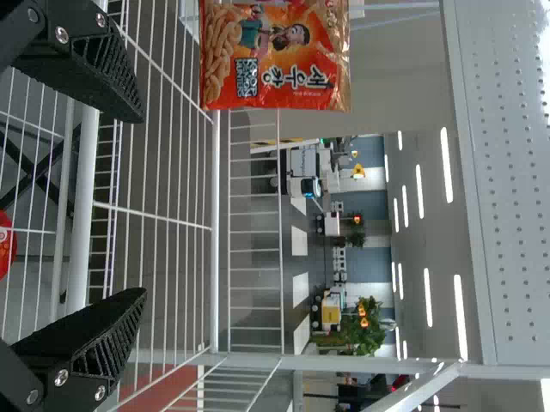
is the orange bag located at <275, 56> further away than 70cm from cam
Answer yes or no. No.
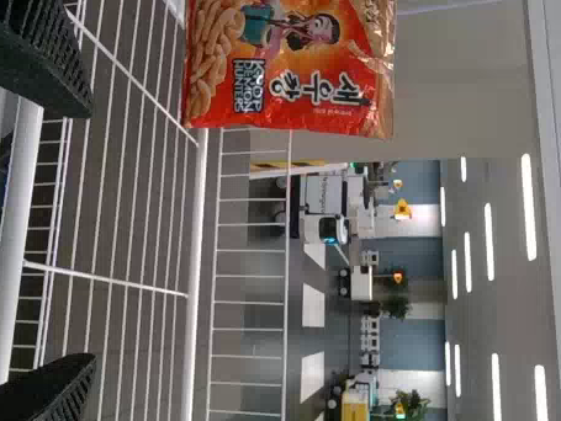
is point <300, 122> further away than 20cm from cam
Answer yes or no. Yes.
